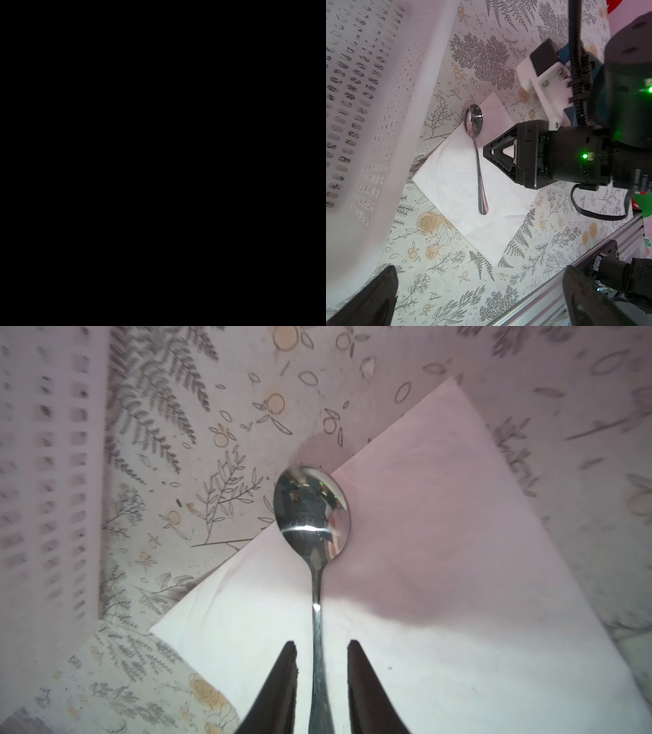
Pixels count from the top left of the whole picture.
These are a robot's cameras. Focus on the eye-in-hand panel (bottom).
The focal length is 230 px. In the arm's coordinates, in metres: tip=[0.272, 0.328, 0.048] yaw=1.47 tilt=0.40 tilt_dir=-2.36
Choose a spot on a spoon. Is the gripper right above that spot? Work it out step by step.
Spoon: pixel (313, 516)
Spot straight below the gripper: (336, 616)
Error right in the image ≈ -0.005 m
Error up in the image ≈ 0.053 m
Image right, in the arm's axes = (cos(yaw), sin(yaw)) = (cos(1.47), sin(1.47)) = (0.101, 0.995)
Image up, in the arm's axes = (-sin(yaw), cos(yaw)) = (-0.995, 0.101)
Move = error right × image right + error up × image up = -0.005 × (0.101, 0.995) + 0.053 × (-0.995, 0.101) = (-0.053, 0.000) m
New position = tip + move = (0.272, 0.328) + (-0.053, 0.000) = (0.219, 0.328) m
Distance to move = √((-0.053)² + 0.000²) = 0.053 m
Lined up (within 0.02 m)? 0.053 ≥ 0.02, so no
